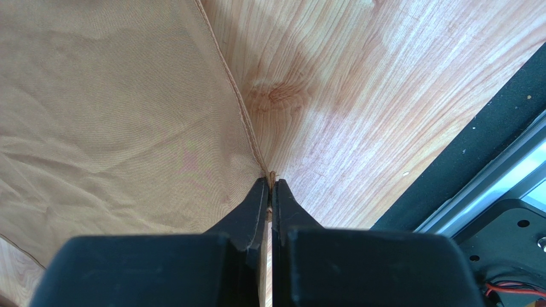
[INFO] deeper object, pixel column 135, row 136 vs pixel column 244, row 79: pixel column 135, row 136
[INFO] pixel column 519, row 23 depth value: 14.0 centimetres
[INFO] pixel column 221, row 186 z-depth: 24.5 centimetres
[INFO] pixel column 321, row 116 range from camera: 19.0 centimetres
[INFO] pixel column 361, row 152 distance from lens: 19.5 centimetres
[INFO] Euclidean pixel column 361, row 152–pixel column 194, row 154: 13.6 centimetres
